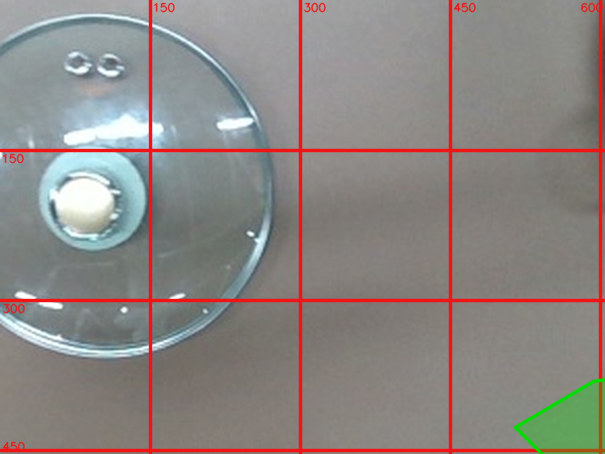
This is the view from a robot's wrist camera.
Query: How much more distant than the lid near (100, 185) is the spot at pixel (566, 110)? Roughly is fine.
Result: 8 cm
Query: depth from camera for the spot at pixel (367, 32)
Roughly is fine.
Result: 54 cm
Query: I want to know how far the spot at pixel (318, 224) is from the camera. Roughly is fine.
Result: 57 cm
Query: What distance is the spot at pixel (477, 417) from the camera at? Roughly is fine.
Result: 61 cm
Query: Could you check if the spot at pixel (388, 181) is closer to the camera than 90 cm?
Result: yes
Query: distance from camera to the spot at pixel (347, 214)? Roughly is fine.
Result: 57 cm
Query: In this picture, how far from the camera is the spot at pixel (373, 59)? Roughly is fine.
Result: 55 cm
